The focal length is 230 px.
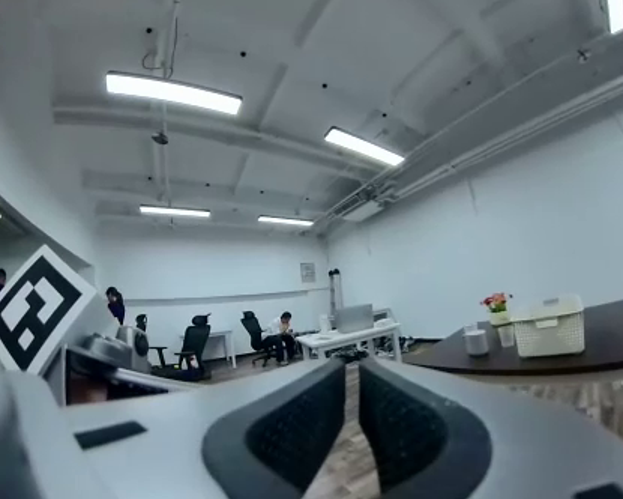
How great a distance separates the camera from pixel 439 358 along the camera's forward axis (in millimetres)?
792

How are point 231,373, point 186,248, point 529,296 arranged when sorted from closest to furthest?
point 529,296 < point 231,373 < point 186,248

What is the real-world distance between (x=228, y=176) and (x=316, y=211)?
2.123m

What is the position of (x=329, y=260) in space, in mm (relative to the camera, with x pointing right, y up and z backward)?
(514, -327, -6488)

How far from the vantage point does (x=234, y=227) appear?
5428 mm

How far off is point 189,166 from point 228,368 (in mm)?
3600

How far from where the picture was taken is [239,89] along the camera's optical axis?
2487 mm

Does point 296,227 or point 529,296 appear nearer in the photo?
point 529,296

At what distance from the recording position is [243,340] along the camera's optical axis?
4.844 m

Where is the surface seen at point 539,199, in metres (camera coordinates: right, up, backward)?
(3.056, 0.702, -2.085)

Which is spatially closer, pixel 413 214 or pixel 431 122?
pixel 431 122

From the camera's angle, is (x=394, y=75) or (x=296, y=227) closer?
(x=394, y=75)

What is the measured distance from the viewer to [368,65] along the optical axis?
225.6cm

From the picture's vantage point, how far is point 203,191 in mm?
4157

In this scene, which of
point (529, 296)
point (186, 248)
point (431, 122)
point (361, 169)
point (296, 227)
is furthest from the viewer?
point (296, 227)

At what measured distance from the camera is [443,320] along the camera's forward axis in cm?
336.1

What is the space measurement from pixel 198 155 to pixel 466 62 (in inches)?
164.57

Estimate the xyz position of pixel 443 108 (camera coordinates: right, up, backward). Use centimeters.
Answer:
(202.7, 228.0, -285.5)

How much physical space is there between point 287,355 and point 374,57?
4.948m

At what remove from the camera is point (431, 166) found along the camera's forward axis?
11.439 ft

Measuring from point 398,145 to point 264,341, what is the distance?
447.9 centimetres

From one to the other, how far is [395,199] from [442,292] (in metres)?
1.937

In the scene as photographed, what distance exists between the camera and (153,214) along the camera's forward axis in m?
4.252
